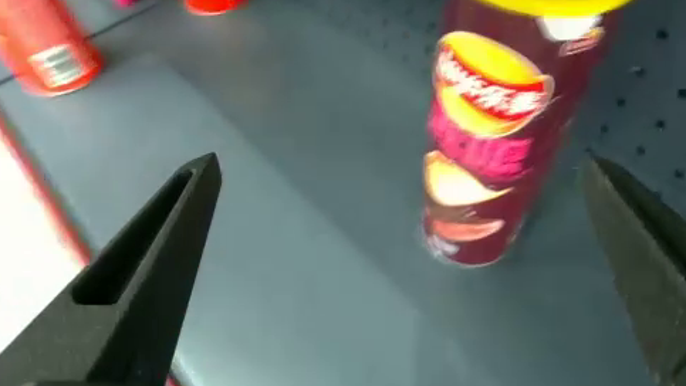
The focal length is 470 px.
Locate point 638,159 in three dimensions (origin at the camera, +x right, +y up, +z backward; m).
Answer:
(0.185, 0.021, -0.283)

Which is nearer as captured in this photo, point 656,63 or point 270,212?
point 656,63

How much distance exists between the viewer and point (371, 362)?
28.1 cm

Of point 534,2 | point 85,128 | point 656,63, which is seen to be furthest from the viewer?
point 85,128

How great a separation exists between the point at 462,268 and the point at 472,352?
0.180 ft

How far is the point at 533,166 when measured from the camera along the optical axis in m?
0.220

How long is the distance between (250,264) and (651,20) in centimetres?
27.5

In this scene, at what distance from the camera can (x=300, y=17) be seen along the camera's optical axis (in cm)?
46.9

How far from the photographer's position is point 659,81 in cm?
24.8

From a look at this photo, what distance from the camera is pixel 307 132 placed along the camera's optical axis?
0.383 m

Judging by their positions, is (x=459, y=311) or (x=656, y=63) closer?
(x=656, y=63)

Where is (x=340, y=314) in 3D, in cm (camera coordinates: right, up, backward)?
(-0.1, -7.7, -29.8)

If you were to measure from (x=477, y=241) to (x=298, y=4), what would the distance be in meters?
0.327

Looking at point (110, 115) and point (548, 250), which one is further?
point (110, 115)

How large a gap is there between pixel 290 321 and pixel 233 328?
0.035m

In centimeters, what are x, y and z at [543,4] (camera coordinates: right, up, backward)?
(6.3, 6.0, -14.4)

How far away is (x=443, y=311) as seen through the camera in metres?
0.296

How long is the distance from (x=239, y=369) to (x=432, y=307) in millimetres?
124

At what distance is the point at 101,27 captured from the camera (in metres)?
0.481

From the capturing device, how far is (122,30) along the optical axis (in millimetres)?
470

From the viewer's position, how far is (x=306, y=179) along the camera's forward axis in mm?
358

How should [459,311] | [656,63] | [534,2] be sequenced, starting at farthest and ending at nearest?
1. [459,311]
2. [656,63]
3. [534,2]
